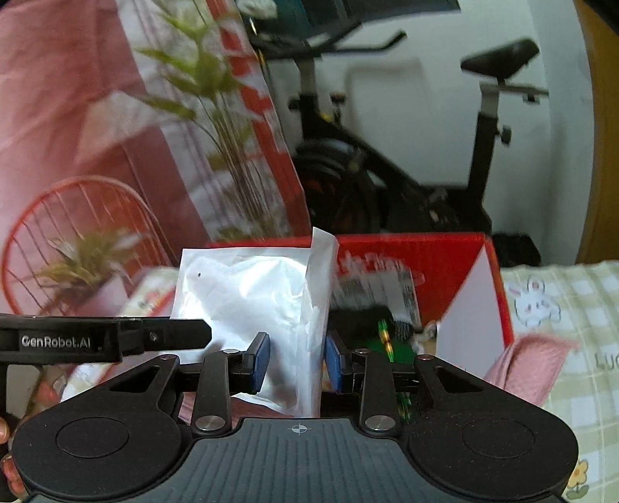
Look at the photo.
additional distance the point at (329, 147) beyond the point at (383, 317) ... 66.4 centimeters
dist the point at (483, 468) to the point at (424, 52) ... 116.2 centimeters
closest between the point at (362, 353) and the point at (424, 52) ... the point at (362, 353)
depth at the point at (370, 313) ... 26.1 centimeters
3D dist the point at (370, 313) to the point at (383, 317) ... 1.2 centimeters
closest to lens, the point at (375, 315) or the point at (483, 468) ... the point at (483, 468)
the point at (329, 147) → the point at (362, 353) length ... 94.0 centimeters
